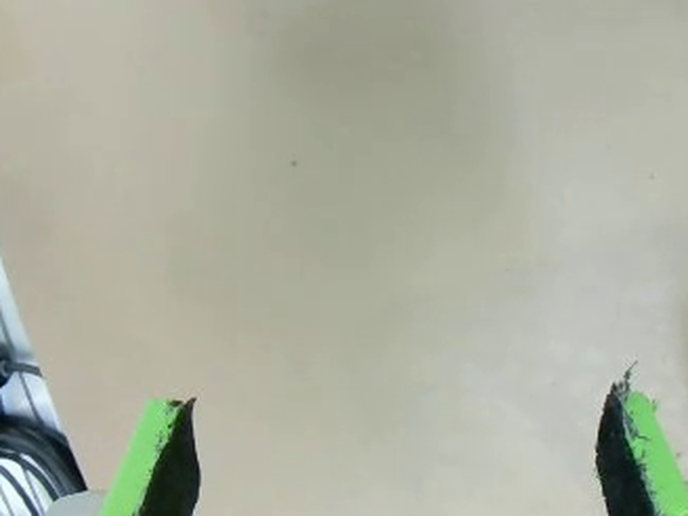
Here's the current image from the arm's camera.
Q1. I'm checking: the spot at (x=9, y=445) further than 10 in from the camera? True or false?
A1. True

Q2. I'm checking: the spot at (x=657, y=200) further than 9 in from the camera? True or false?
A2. True

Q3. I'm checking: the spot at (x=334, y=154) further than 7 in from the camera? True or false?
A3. True

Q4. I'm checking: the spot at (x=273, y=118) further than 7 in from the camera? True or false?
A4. True

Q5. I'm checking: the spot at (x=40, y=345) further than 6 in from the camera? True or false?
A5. True

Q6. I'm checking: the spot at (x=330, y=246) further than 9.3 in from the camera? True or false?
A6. True

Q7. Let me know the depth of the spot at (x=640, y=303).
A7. 12.3 in

